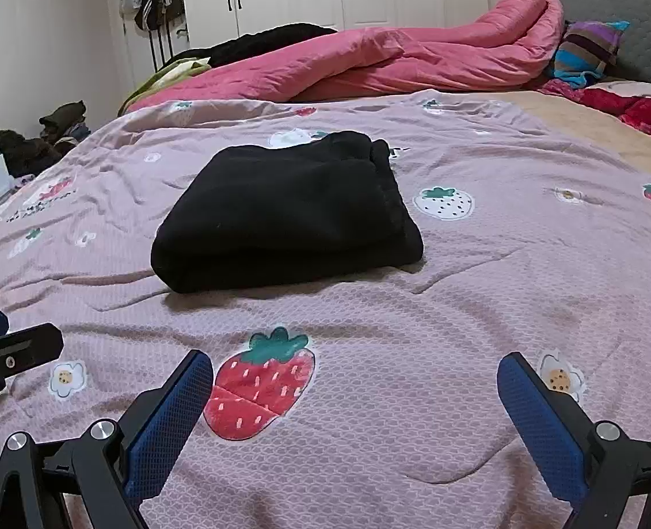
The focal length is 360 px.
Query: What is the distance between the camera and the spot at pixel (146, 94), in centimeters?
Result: around 108.4 centimeters
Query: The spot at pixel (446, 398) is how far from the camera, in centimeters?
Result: around 14.9 centimeters
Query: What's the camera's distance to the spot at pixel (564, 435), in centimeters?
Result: around 6.1 centimeters
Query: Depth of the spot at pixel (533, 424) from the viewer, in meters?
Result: around 0.077 meters
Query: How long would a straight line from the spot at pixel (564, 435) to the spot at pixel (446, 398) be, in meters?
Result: around 0.090 meters
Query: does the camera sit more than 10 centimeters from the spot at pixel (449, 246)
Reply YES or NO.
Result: YES
